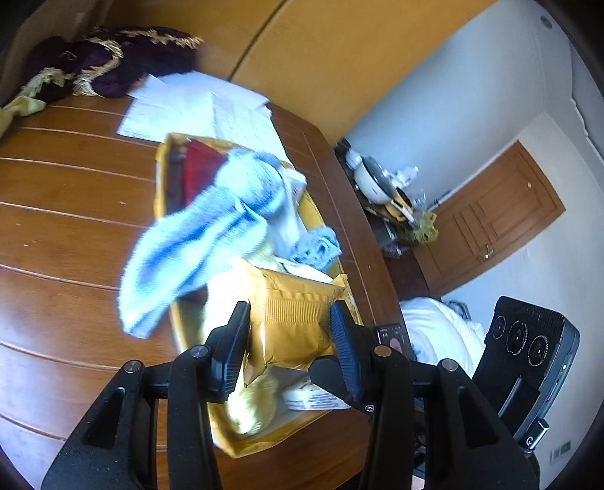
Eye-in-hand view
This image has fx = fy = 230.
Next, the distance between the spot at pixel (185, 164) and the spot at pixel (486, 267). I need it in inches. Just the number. 113.0
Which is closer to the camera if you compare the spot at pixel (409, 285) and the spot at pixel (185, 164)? spot at pixel (185, 164)
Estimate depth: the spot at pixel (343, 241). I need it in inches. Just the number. 14.9
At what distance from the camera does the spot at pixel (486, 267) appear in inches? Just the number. 74.9
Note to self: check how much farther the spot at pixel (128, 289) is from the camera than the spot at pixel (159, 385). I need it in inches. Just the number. 1.9
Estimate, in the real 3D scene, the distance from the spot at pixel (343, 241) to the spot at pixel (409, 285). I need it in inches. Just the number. 83.7
